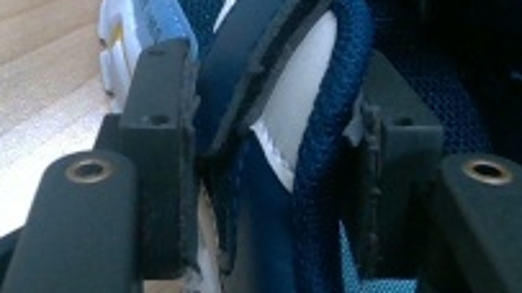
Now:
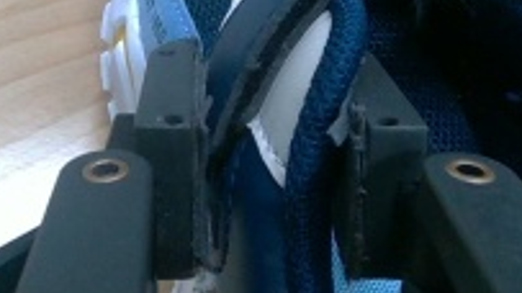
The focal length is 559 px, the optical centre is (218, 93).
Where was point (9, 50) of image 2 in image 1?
out of view
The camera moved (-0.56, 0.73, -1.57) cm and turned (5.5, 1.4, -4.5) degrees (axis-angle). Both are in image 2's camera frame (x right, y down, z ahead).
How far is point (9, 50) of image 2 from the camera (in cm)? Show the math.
Same point in image 1: out of view, so can't triangulate
Depth ≈ 17.6 cm
